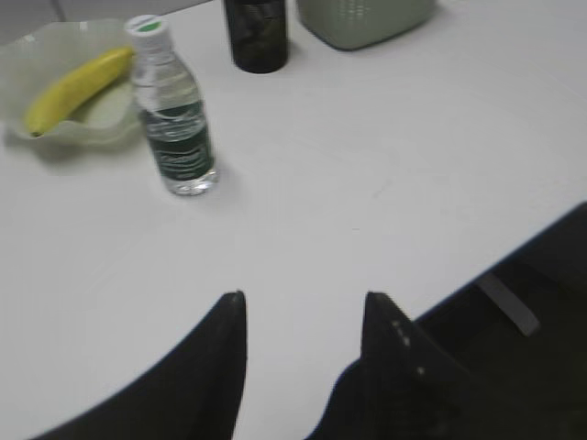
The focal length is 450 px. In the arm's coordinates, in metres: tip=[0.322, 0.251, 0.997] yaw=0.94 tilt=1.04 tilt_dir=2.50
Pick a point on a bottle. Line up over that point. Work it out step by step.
Bottle: at (168, 98)
Spot straight below the gripper: below the picture
Error right in the picture: about -0.102 m
Error up in the picture: about 0.245 m
Picture right, in the arm's axes = (cos(yaw), sin(yaw)) = (cos(0.94), sin(0.94)) = (0.590, 0.808)
Picture up, in the arm's axes = (-sin(yaw), cos(yaw)) = (-0.808, 0.590)
Move = error right * picture right + error up * picture up = -0.102 * (0.590, 0.808) + 0.245 * (-0.808, 0.590) = (-0.258, 0.062) m
Goal = tip + move = (0.322, 0.251) + (-0.258, 0.062) = (0.064, 0.313) m
Distance to move = sqrt((-0.258)^2 + 0.062^2) = 0.265 m
Already lined up (within 0.02 m)? 0.265 >= 0.02, so no
